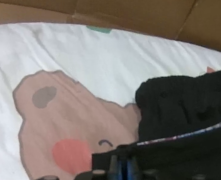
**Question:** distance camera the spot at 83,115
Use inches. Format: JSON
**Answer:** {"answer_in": 9.7}

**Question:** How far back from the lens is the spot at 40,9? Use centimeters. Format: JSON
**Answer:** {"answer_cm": 40.9}

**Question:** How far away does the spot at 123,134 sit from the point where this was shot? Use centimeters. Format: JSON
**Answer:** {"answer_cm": 24.3}

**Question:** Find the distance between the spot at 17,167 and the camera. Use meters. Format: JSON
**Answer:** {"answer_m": 0.187}

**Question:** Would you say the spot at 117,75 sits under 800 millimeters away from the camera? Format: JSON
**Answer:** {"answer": true}

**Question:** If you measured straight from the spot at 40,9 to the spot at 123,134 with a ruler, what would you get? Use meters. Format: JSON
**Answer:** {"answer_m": 0.310}

